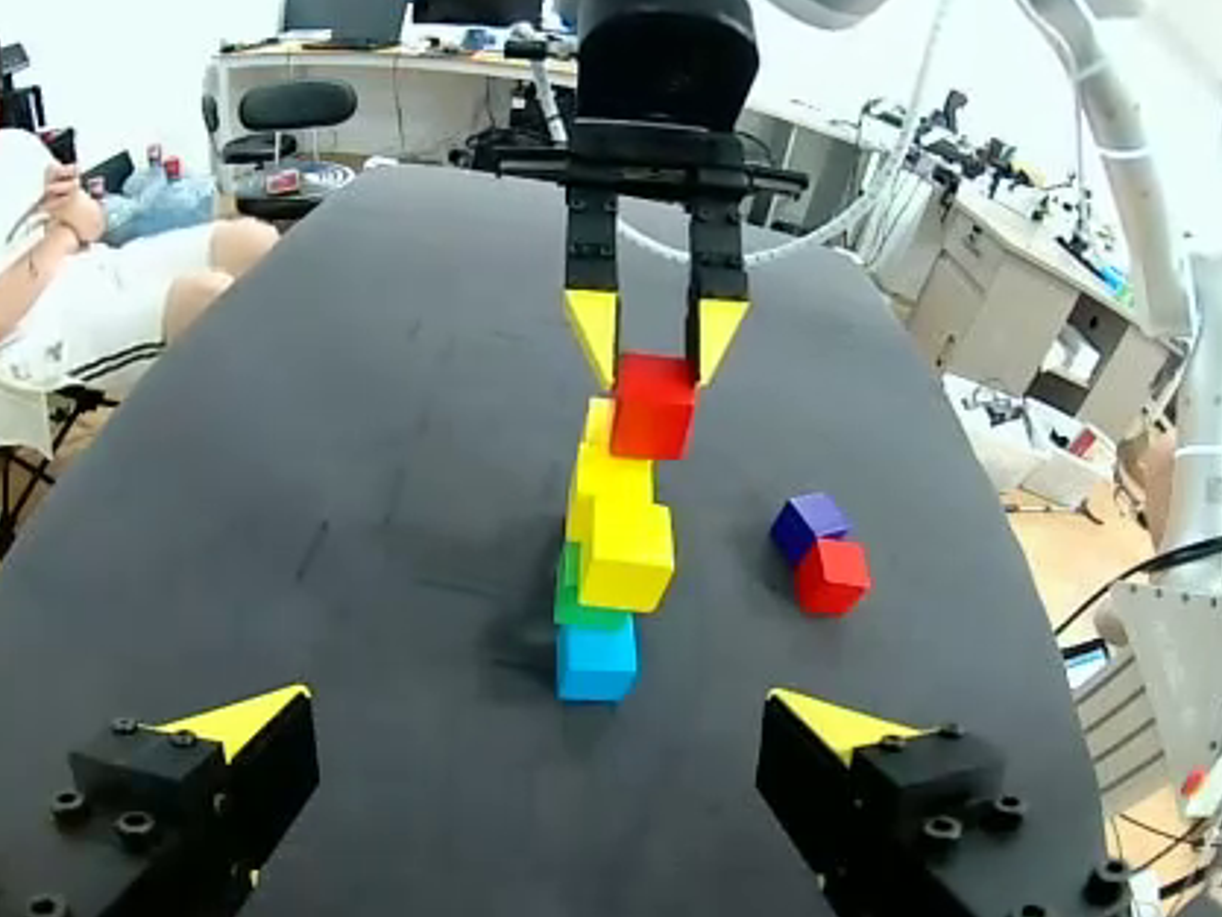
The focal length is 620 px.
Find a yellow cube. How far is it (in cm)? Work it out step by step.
Pixel: (628, 569)
Edges: (621, 607), (634, 502)
Span in pixels = sqrt((634 - 621)^2 + (607 - 502)^2) = 106 px
True span: about 4.0 cm
Distance from the camera = focal length * true span / span in pixels = 620 * 4.0 / 106 = 23.4 cm
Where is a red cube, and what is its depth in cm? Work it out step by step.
Pixel: (654, 394)
Edges: (650, 458), (657, 356)
Span in pixels = sqrt((657 - 650)^2 + (458 - 356)^2) = 102 px
True span: about 4.1 cm
Distance from the camera = focal length * true span / span in pixels = 620 * 4.1 / 102 = 24.9 cm
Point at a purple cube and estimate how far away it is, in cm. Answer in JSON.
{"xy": [810, 517], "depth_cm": 32.9}
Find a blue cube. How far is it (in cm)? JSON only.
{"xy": [596, 657], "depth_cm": 25.1}
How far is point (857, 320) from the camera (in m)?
0.603
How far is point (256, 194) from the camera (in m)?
1.284
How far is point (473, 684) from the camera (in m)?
0.266
